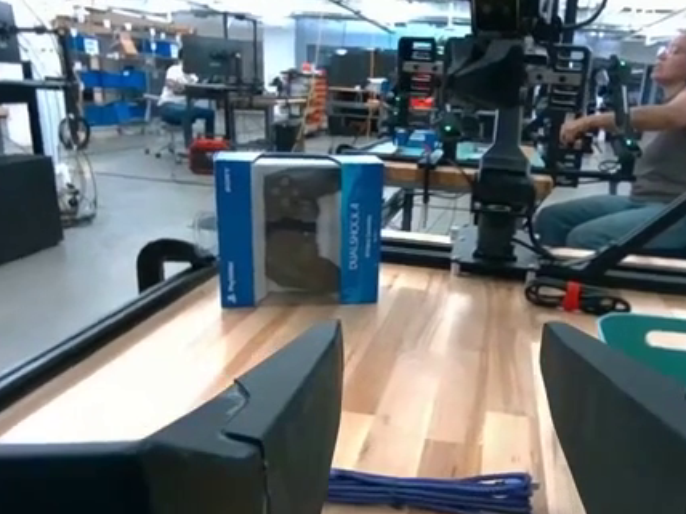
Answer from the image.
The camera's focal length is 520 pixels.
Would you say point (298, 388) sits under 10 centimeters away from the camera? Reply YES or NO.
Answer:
YES
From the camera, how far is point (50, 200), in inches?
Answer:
121.3
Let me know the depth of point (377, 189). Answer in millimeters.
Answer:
574
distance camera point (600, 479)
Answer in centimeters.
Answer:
7.8
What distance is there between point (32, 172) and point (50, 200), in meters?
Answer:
0.195
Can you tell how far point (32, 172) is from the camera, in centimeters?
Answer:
294.5
